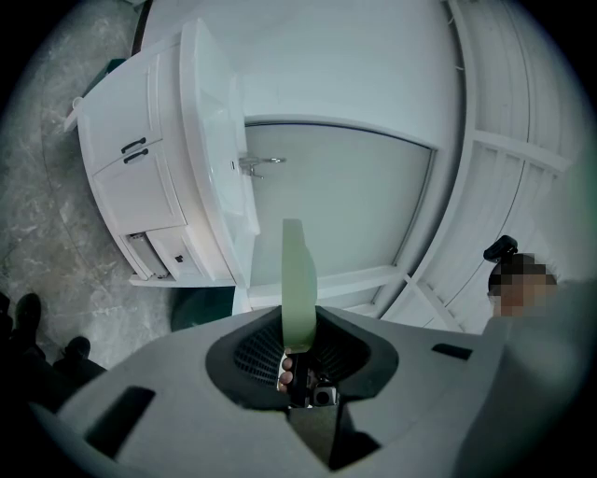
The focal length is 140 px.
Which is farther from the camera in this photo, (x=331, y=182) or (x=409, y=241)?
(x=409, y=241)

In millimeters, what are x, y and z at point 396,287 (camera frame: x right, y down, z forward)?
(1531, 768, 1891)

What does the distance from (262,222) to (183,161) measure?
2.710ft

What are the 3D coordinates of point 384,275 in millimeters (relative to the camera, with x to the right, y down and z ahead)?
(1138, 502, 1678)

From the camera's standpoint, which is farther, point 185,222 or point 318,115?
point 318,115

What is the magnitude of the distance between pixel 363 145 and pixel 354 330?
4.038 ft

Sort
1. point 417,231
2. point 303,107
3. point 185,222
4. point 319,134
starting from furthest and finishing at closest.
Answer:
point 417,231 → point 319,134 → point 303,107 → point 185,222

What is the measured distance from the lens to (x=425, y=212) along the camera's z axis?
1.265 meters

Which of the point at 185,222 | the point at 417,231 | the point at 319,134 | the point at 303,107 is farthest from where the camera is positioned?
the point at 417,231

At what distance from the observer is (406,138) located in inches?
34.88

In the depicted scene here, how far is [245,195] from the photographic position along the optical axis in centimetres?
80.8

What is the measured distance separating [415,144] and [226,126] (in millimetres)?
1523

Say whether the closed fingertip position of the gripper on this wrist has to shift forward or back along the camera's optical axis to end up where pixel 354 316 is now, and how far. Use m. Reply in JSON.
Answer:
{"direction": "back", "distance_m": 0.025}

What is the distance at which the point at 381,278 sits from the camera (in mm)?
1673

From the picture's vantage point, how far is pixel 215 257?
500 millimetres

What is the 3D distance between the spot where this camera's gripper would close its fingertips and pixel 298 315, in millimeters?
20

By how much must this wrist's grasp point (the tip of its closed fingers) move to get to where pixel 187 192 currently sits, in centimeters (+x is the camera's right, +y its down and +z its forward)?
(-34.9, -19.3, 24.5)

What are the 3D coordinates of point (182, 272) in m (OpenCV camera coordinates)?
(-0.530, 0.154, 0.523)

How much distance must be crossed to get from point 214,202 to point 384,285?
245.7 centimetres

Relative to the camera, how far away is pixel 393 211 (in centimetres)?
130.2

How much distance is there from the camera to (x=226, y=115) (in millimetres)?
496

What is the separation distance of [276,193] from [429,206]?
1.617 m

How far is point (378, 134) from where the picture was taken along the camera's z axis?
0.878m

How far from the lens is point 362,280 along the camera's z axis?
162.3 centimetres

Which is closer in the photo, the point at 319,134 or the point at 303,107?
the point at 303,107

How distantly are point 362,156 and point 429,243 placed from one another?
1.492 meters

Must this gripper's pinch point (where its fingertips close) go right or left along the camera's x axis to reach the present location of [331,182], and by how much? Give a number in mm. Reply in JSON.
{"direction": "right", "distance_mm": 244}
